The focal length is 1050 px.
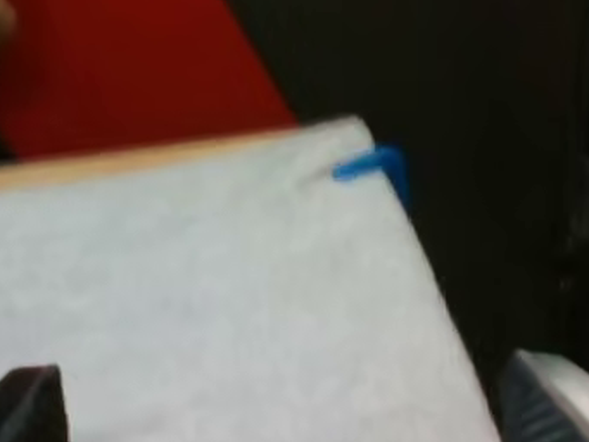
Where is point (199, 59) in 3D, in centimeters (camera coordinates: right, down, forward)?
(-9.8, -16.8, 108.5)

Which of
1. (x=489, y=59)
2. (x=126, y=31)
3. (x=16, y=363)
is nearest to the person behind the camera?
(x=16, y=363)

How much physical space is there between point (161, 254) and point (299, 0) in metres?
0.46

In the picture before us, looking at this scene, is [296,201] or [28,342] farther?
[296,201]

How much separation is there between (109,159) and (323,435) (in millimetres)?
338

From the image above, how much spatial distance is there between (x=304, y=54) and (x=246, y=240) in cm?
44.5

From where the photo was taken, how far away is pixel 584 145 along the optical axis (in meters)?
0.88

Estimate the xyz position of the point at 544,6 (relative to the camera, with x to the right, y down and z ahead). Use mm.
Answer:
(259, -224, 1114)

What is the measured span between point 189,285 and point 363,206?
0.461 ft

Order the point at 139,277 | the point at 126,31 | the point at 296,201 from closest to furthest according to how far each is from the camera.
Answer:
the point at 139,277, the point at 296,201, the point at 126,31

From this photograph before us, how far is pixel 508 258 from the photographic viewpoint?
4.220 ft

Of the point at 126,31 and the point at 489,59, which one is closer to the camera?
the point at 126,31

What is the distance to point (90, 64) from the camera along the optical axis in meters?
1.07

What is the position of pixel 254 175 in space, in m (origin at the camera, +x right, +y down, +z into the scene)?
(-0.029, -0.034, 0.771)

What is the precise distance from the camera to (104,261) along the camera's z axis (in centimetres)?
69.0

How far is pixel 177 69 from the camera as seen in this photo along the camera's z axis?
3.567ft

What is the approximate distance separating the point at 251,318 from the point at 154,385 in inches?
3.04

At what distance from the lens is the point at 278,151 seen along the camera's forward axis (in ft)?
2.62

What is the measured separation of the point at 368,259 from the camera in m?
0.68

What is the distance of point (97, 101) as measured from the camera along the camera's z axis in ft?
3.58

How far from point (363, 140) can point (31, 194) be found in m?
0.25

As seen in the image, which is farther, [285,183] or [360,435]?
[285,183]

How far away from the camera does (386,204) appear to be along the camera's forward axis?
72.8 centimetres
